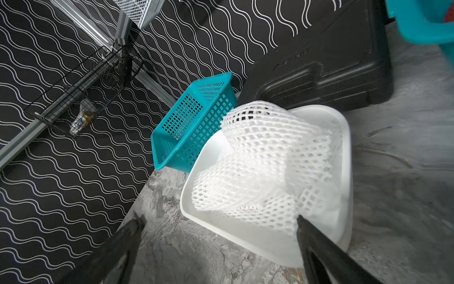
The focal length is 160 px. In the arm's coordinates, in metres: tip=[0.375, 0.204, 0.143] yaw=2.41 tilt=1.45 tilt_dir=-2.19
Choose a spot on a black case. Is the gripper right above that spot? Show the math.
Black case: pixel (319, 61)
Where the gripper would land: (275, 263)
Error right in the picture ≈ 0.137 m
Error up in the picture ≈ 0.201 m
Picture right, in the arm's axes = (cos(yaw), sin(yaw)) = (cos(2.41), sin(2.41)) = (-0.744, 0.668)
Picture up, in the arm's axes = (-sin(yaw), cos(yaw)) = (-0.668, -0.744)
Move = error right * picture right + error up * picture up = 0.137 * (-0.744, 0.668) + 0.201 * (-0.668, -0.744) = (-0.236, -0.058) m
New position = tip + move = (0.375, 0.204) + (-0.236, -0.058) = (0.139, 0.146) m
Distance to move = sqrt((-0.236)^2 + (-0.058)^2) = 0.243 m
Lined up (within 0.02 m)? 0.243 >= 0.02, so no
